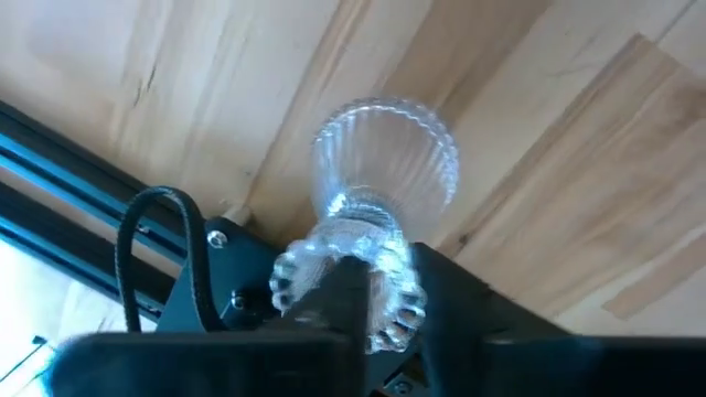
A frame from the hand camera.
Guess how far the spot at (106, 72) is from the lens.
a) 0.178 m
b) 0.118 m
a)
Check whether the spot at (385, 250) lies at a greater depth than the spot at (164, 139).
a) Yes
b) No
b)
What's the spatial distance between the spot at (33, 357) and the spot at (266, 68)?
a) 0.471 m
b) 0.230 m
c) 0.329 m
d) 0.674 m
c)
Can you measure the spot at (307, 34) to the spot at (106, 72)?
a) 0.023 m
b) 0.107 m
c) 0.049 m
b)
